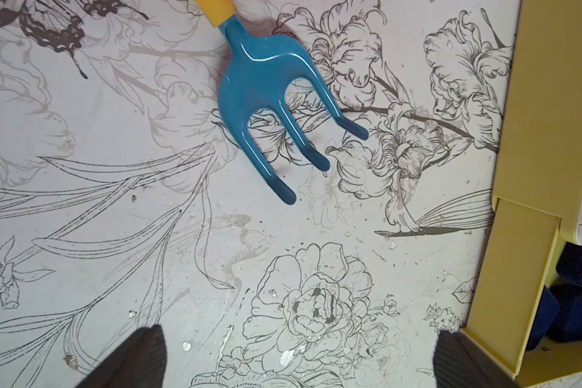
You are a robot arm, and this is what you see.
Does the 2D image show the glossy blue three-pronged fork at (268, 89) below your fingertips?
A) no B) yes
A
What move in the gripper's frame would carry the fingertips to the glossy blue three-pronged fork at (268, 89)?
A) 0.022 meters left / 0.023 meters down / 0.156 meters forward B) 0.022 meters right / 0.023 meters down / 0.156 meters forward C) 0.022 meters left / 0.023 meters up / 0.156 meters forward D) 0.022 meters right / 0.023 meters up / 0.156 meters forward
C
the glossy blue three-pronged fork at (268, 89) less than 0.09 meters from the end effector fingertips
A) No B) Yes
A
